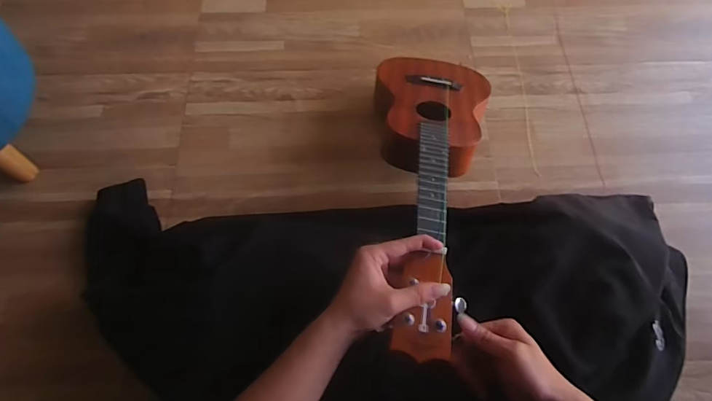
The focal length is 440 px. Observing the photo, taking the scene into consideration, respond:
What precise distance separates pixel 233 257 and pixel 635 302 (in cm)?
48.1

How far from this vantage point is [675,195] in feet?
2.589

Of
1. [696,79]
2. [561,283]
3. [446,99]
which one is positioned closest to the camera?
[561,283]

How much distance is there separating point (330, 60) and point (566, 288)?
0.642 m

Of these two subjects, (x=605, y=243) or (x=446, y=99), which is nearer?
(x=605, y=243)

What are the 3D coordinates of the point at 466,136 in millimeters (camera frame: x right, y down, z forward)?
(168, -97, 672)

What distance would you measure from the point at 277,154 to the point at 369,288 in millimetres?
439

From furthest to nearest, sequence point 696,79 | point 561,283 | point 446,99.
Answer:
point 696,79 > point 446,99 > point 561,283

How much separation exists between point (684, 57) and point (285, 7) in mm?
873

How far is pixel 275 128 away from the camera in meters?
0.855

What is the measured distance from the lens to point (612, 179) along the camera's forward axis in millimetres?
806

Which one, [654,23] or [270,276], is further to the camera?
[654,23]

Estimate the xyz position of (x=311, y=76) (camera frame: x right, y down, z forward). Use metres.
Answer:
(-0.092, -0.255, 0.909)

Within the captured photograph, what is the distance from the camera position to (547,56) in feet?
3.067

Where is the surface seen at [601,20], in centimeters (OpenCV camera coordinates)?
(55.0, -40.3, 98.5)

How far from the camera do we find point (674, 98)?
2.928ft

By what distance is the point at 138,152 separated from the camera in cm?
82.3

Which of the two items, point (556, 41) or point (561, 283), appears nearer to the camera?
point (561, 283)

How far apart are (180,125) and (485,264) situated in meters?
0.625

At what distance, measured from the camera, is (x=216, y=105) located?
0.875 metres

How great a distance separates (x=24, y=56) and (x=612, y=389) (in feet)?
3.227

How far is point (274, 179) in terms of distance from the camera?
804mm

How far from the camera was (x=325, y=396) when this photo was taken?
48.4 centimetres
